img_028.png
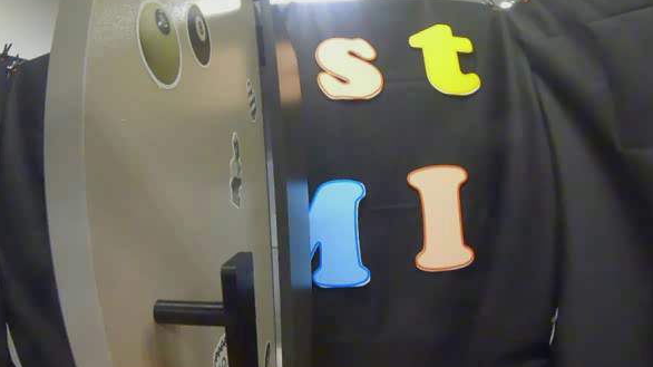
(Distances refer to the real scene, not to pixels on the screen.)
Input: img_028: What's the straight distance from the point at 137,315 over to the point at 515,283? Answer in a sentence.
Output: The Euclidean distance from the point at 137,315 to the point at 515,283 measures 97.8 cm.
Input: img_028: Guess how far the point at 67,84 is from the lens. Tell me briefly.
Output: The point at 67,84 sits 7.9 cm from the camera.
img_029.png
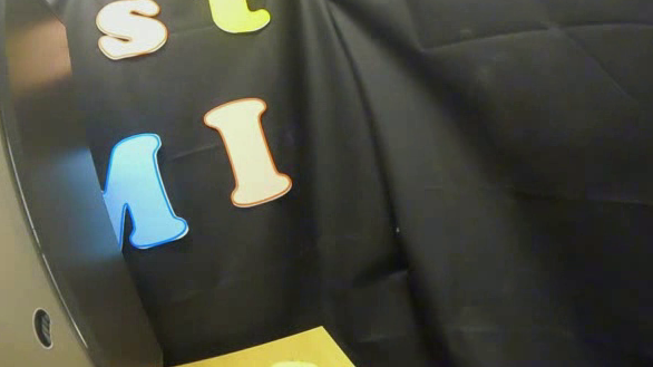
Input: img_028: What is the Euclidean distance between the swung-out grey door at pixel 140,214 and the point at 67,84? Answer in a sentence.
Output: Measured in 3D, the distance from the swung-out grey door at pixel 140,214 to the point at 67,84 is 5.6 cm.
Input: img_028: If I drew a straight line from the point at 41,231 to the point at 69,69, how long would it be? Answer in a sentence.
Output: The estimated distance from the point at 69,69 to the point at 41,231 is 91.5 cm.
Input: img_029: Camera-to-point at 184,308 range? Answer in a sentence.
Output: In camera coordinates, the point at 184,308 has a depth of 77.1 cm.
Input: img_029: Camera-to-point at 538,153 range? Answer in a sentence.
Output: The distance between the lens and the point at 538,153 is 59.5 cm.
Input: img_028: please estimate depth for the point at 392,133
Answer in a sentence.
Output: The point at 392,133 has a depth from the camera of 95.2 cm.
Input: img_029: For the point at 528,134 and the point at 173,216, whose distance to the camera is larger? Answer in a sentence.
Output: Of the point at 528,134 and the point at 173,216, the more remote from the camera is the point at 173,216.
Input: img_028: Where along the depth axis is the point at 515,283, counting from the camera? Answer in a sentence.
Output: From the lens, the point at 515,283 is about 84.2 cm away.
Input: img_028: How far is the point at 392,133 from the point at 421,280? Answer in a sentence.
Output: The vector from the point at 392,133 to the point at 421,280 has a length of 44.1 cm.
